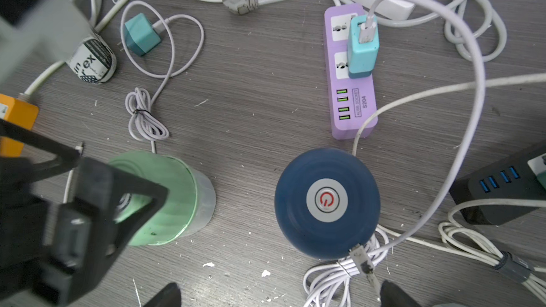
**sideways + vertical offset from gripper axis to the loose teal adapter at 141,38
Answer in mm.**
The sideways and vertical offset from the gripper's axis to the loose teal adapter at 141,38 is 215 millimetres left and 113 millimetres up.

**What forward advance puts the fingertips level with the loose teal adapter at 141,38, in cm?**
Around 30.1 centimetres forward.

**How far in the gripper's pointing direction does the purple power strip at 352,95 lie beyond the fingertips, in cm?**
20.0 centimetres ahead.

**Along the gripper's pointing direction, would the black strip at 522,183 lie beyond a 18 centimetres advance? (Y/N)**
N

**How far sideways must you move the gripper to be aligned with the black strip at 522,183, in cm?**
23.4 centimetres right to line up with the black strip at 522,183.

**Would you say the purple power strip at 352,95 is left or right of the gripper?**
It's right for the purple power strip at 352,95.

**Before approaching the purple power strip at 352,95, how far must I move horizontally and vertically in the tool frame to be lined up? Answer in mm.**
In the gripper's own frame, pointing the fingers straight at the purple power strip at 352,95 calls for a shift of 79 millimetres right and 52 millimetres up.

